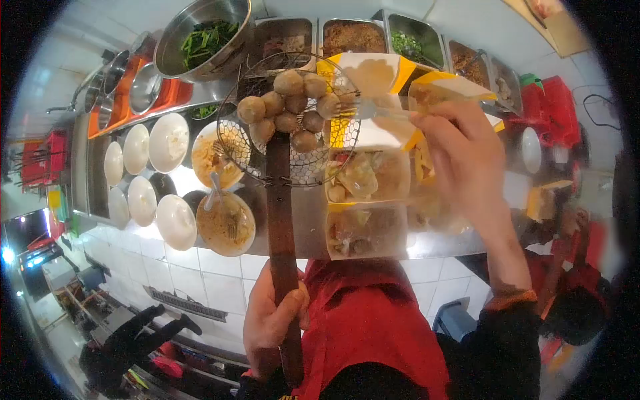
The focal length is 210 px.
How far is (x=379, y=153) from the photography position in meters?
0.43

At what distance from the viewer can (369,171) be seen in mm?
431

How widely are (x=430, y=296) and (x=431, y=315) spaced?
233 mm

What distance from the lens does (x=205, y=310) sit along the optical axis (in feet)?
5.13

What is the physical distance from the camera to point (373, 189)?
1.421 ft

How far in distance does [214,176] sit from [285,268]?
304 mm

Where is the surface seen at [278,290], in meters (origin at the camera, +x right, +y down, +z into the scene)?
(-0.045, 0.108, 0.229)

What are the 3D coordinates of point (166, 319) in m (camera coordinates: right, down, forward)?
(-1.544, 1.224, 1.441)

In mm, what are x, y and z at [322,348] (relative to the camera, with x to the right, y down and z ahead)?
(10, 235, 267)

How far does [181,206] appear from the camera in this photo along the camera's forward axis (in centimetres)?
49.8

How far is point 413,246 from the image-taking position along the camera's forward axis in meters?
0.47

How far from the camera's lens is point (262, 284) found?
0.22 m

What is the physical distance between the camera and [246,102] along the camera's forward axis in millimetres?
208

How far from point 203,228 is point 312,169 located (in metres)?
0.34

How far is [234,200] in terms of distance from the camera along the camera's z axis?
45.9cm
